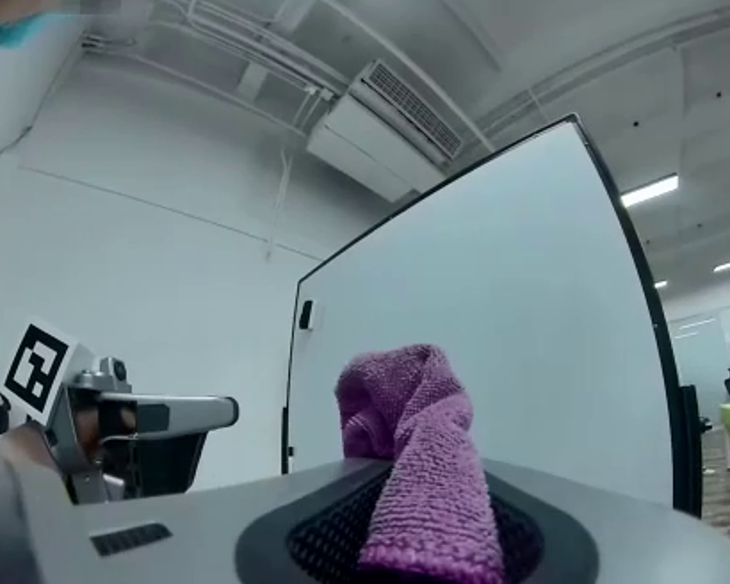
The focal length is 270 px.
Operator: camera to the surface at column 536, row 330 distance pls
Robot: 39.5 cm
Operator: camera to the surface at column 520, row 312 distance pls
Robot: 42.8 cm
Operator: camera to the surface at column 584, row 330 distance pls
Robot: 32.9 cm
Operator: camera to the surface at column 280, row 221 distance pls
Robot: 182.7 cm
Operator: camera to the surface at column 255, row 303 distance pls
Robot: 156.6 cm
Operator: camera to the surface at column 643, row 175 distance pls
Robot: 213.4 cm
